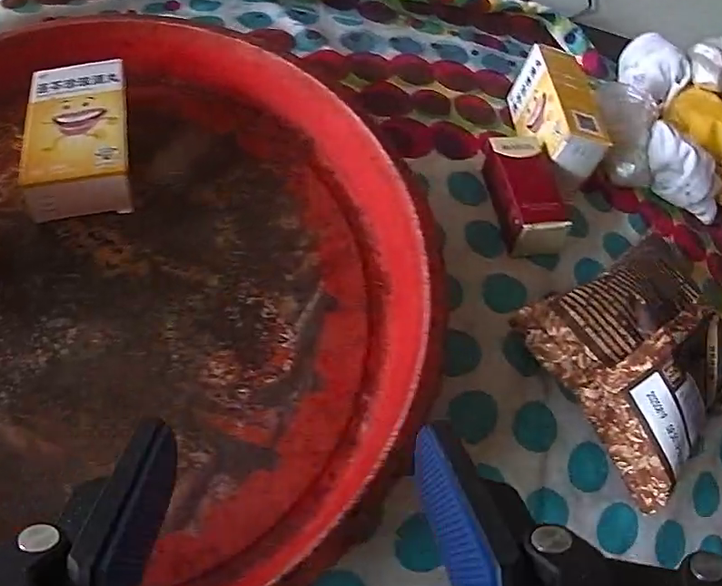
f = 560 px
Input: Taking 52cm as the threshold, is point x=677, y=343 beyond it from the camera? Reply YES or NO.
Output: NO
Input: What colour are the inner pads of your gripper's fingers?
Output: Blue and black
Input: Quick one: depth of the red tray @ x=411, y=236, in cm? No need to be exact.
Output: 24cm, roughly.
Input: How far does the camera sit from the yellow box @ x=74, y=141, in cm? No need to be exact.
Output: I'd say 23cm.
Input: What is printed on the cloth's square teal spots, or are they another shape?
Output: The teal spots are round, not square.
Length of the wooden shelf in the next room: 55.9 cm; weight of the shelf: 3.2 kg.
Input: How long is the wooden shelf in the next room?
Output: The wooden shelf is 55.9 cm long.
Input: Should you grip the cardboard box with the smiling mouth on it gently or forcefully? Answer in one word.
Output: Gently
